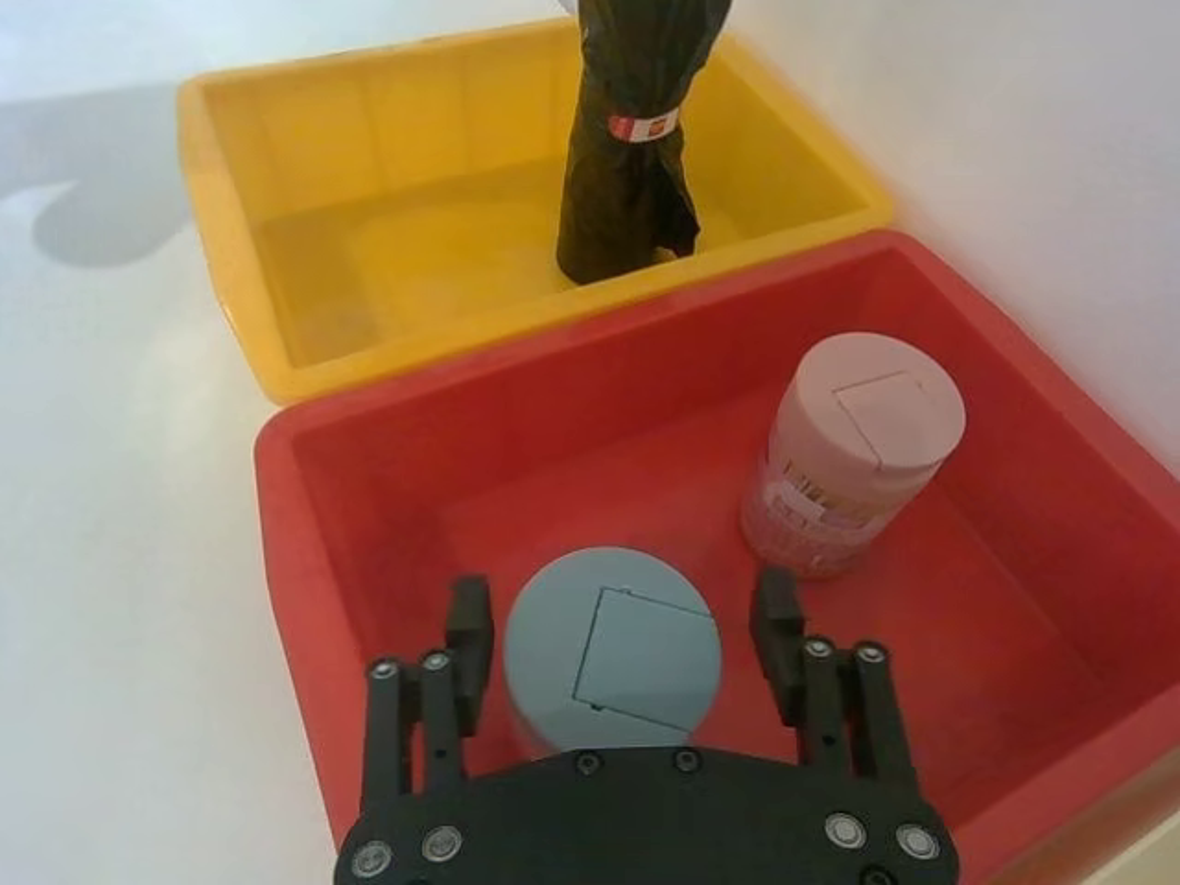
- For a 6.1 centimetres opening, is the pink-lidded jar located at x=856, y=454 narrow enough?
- yes
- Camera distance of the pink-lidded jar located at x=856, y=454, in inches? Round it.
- 8 inches
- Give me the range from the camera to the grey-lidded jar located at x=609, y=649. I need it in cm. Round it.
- 16 centimetres
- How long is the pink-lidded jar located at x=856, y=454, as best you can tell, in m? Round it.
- 0.09 metres
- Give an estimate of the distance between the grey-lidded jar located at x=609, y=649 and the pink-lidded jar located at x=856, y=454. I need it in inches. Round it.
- 3 inches
